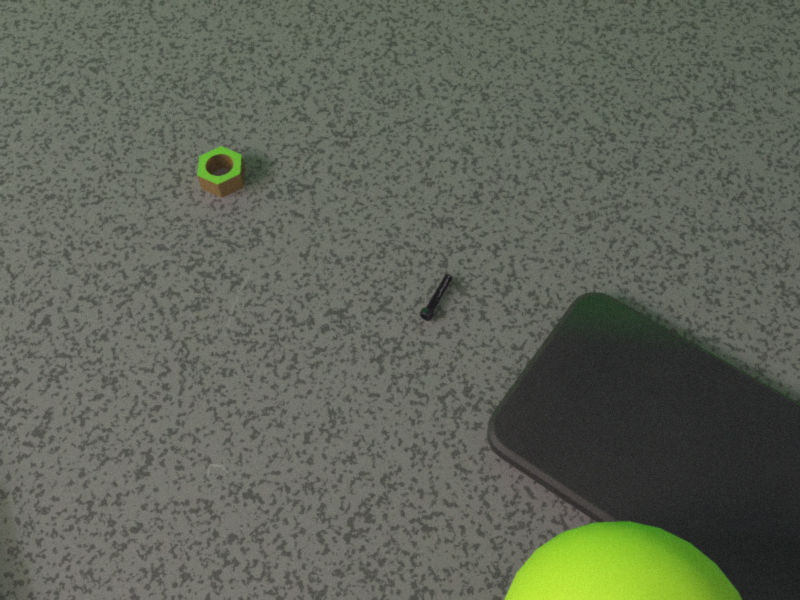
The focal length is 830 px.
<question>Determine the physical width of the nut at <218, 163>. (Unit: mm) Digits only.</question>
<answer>17</answer>
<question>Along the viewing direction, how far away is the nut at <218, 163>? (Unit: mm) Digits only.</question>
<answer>320</answer>
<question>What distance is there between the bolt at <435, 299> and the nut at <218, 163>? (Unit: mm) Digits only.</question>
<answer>102</answer>
